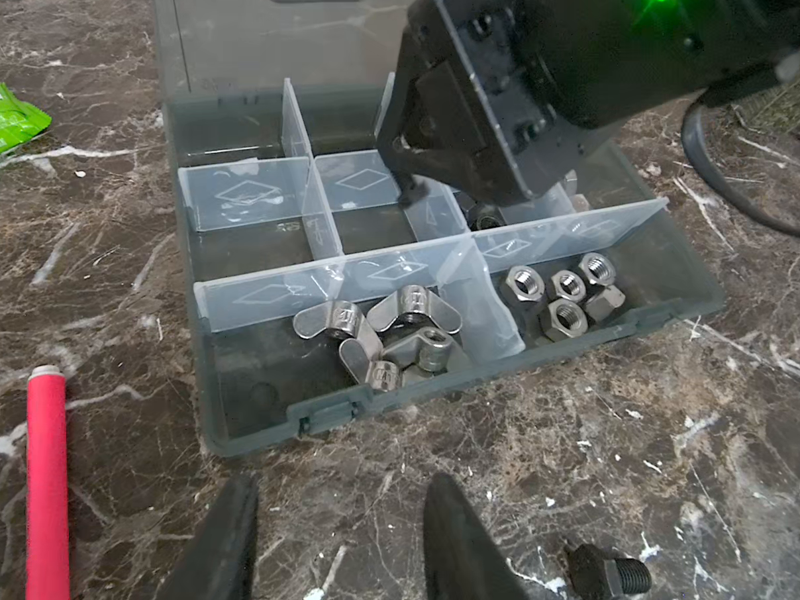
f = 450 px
Query: Should the gripper move to the right or to the left in order to pull away from the pink-red tube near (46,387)?
Result: right
Query: Does a forward translation of 20 centimetres carry the gripper's fingertips past the point level with the pink-red tube? (yes/no)
Result: yes
